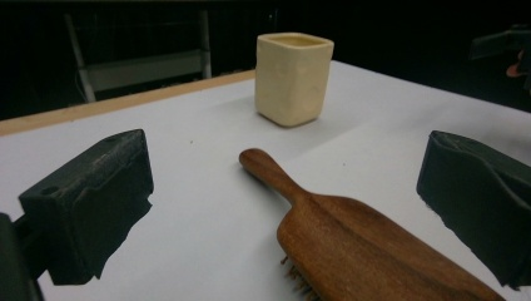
The pale cream plastic cup has a width of 0.098 m.
The distance between the camera and the pale cream plastic cup comes out to 0.322 m.
From the viewpoint of this photo, the handle is 0.272 m away.
